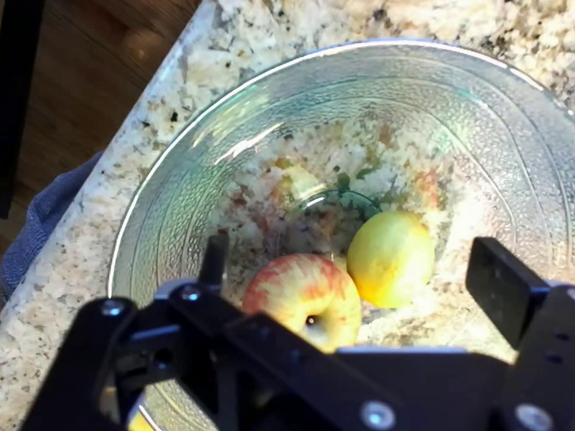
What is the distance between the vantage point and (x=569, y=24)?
1.037ft

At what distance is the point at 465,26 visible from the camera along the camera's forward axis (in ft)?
1.008

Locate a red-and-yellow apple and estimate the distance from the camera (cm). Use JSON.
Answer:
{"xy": [303, 294], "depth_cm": 27.5}

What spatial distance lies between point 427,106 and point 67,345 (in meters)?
0.241

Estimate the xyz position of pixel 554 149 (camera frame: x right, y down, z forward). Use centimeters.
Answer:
(15.0, -3.7, 25.3)

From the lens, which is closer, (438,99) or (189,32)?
(438,99)

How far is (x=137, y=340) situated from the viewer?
0.349 ft

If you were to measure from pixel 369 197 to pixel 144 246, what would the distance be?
17.1cm

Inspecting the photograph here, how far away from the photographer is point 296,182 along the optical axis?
0.326 metres

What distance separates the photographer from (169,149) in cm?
20.7

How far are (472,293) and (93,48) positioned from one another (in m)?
1.210

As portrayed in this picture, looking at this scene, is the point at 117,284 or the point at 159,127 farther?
the point at 159,127

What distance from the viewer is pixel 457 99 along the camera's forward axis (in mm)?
257

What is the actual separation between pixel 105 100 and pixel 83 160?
7.14 inches

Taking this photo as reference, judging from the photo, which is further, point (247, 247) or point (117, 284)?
point (247, 247)

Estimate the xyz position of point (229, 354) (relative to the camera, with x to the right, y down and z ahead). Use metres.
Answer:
(-0.012, 0.029, 0.091)

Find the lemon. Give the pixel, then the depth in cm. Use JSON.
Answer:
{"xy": [392, 258], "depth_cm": 29.5}

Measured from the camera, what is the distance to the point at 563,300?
4.61 inches

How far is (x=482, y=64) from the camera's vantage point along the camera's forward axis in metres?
0.221
